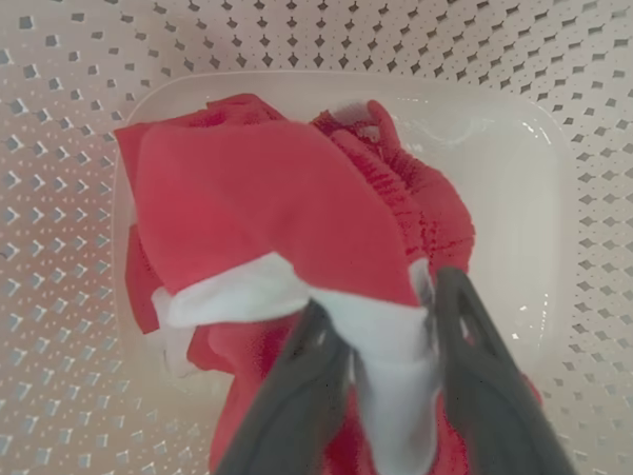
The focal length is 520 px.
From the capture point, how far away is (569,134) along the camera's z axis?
213 mm

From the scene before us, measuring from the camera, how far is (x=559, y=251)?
0.23 metres

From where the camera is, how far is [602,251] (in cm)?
20.7

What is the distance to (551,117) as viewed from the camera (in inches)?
8.57

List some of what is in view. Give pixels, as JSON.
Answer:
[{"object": "red garment", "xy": [246, 200]}]

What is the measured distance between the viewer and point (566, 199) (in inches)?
8.81

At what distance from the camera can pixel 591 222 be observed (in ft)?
0.69

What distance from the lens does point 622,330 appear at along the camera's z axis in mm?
197
